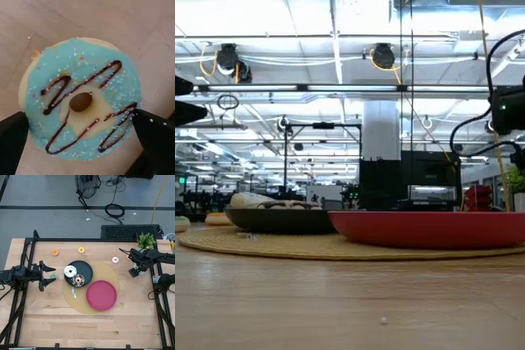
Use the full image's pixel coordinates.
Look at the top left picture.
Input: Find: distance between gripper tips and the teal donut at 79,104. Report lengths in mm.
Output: 8 millimetres in a straight line.
